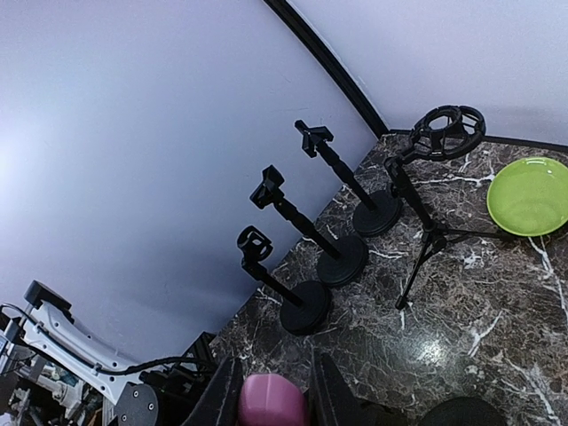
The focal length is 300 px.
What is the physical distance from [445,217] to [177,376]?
1.512 feet

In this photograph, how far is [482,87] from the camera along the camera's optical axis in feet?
1.384

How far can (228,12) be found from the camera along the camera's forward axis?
22.81 inches

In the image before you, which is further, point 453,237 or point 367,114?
point 367,114

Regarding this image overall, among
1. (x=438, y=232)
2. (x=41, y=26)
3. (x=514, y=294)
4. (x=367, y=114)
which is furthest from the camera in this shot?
(x=367, y=114)

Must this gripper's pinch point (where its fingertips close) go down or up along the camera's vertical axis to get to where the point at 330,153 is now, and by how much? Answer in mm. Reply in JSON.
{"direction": "up", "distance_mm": 152}

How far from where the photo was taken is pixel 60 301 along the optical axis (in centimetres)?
35.2

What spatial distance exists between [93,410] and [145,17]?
1347 millimetres

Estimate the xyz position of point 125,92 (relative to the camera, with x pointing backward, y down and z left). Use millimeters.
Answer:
(-542, -250, 310)

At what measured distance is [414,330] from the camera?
37.7 cm

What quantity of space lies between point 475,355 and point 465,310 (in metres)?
0.067

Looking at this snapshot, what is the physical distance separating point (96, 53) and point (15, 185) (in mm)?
327

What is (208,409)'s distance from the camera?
0.063 meters

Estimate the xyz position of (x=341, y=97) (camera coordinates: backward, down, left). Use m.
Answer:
(-0.739, -0.303, -0.169)

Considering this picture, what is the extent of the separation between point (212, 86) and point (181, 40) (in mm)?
127

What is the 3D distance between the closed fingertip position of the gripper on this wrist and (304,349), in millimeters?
443

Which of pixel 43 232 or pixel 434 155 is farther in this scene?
pixel 43 232

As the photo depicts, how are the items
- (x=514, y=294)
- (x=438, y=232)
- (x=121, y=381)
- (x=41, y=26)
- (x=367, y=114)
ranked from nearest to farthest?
1. (x=121, y=381)
2. (x=514, y=294)
3. (x=438, y=232)
4. (x=41, y=26)
5. (x=367, y=114)

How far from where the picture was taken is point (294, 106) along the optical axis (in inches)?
27.38

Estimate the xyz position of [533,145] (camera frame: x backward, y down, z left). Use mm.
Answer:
(-397, -123, -460)

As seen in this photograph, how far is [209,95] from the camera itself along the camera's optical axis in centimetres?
61.3

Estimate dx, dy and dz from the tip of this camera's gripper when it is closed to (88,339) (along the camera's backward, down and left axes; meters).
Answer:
(-0.206, 0.101, 0.228)

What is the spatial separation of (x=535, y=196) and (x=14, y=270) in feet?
3.327

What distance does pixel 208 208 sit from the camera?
0.671m

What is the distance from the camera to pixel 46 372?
0.939 meters

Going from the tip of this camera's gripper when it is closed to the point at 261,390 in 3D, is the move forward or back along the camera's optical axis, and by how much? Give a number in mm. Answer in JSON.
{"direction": "back", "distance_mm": 23}

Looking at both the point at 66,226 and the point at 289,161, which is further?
the point at 289,161
